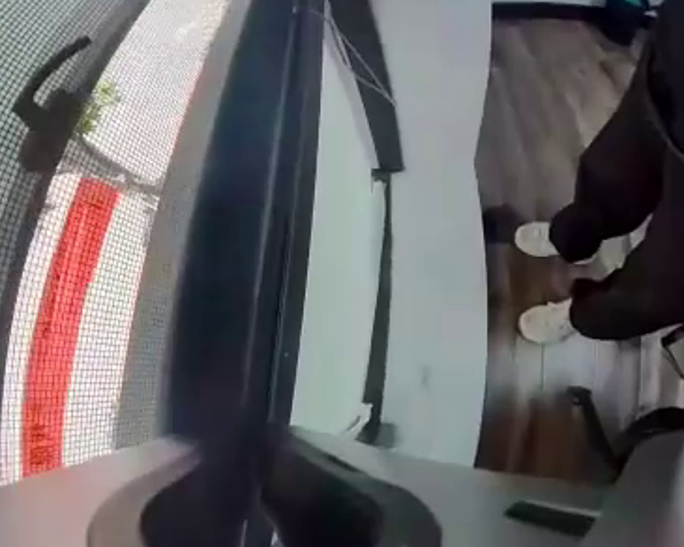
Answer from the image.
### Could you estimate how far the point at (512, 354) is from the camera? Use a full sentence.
From where the picture was taken, the point at (512, 354) is about 88.0 cm away.

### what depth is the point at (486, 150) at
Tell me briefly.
The point at (486, 150) sits 101.4 cm from the camera.

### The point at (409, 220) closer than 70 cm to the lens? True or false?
false

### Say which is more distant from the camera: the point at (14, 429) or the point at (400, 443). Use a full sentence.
Of the point at (14, 429) and the point at (400, 443), the more distant from the viewpoint is the point at (400, 443).

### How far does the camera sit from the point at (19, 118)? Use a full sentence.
Judging by eye, the point at (19, 118) is 16.2 cm from the camera.

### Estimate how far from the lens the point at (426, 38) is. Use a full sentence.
Measured from the camera, the point at (426, 38) is 55.6 cm away.

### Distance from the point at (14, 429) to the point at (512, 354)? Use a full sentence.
The 3D distance between the point at (512, 354) and the point at (14, 429) comes to 115.8 cm.

